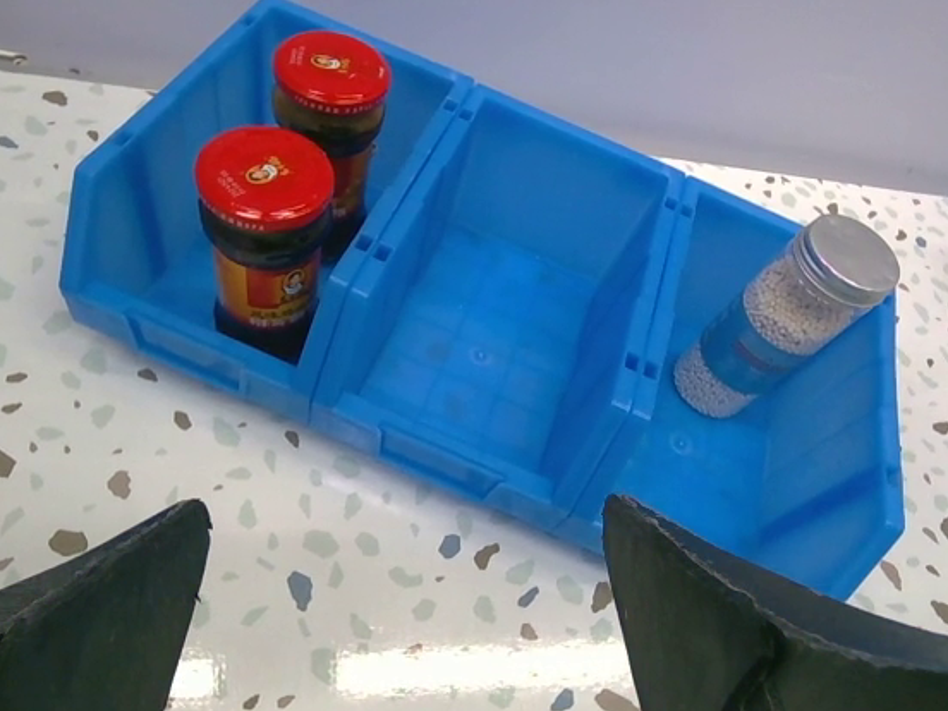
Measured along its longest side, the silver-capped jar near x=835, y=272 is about 15.3 centimeters.
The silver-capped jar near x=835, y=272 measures 5.7 centimeters across.
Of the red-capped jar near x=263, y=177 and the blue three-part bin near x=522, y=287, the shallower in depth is the red-capped jar.
